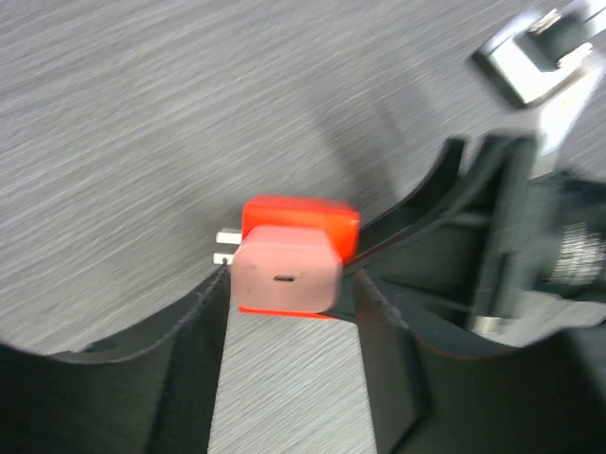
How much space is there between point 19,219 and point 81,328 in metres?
0.082

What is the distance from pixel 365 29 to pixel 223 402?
30.7 cm

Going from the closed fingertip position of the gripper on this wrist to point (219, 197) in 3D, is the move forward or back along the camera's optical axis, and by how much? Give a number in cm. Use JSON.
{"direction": "forward", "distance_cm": 11.9}

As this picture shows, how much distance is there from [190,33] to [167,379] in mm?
266

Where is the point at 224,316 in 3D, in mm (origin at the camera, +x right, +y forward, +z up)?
(-28, 134, -31)

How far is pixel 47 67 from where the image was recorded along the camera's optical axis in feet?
0.808

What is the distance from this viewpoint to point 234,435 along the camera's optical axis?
264 millimetres

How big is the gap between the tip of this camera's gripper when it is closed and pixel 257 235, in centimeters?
2.2

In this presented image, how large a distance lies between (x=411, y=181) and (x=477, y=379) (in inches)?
10.49

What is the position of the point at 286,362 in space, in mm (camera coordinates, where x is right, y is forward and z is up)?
(-13, 274, -99)

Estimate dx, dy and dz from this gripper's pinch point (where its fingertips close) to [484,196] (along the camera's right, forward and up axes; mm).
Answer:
(82, 12, 33)

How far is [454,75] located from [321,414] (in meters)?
0.298

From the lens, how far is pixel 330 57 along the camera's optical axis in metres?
0.292

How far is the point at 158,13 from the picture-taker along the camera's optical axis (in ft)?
0.866

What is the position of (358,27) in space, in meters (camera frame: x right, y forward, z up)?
(0.044, 0.298, 0.163)

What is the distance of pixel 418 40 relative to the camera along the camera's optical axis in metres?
0.310

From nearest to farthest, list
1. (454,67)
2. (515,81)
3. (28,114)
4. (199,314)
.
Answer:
(199,314) → (515,81) → (28,114) → (454,67)

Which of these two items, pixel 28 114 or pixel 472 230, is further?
pixel 28 114

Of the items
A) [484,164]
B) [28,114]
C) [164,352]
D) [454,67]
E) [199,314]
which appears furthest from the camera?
[454,67]

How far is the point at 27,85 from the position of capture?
0.243 meters

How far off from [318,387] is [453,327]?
0.217 metres

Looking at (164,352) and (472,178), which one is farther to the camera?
(472,178)

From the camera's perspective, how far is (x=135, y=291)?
25.3 cm

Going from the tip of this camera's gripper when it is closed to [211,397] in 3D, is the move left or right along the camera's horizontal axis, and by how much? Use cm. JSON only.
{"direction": "left", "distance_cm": 2.5}

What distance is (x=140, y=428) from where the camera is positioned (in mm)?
65

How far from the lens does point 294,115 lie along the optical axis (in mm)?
283
